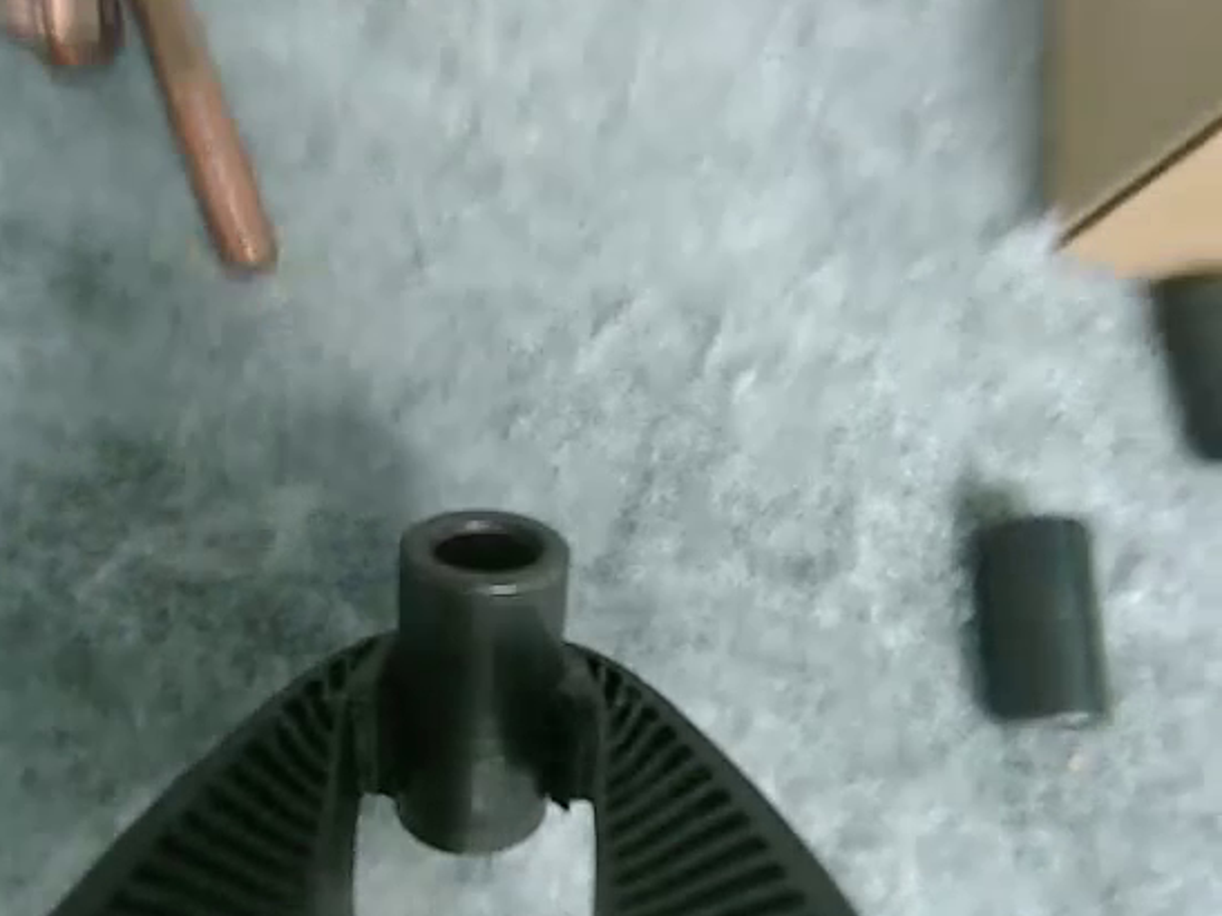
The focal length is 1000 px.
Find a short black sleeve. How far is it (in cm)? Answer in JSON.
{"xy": [481, 611], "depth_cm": 10.0}
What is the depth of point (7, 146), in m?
0.164
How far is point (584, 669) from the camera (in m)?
0.116
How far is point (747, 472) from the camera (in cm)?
17.5
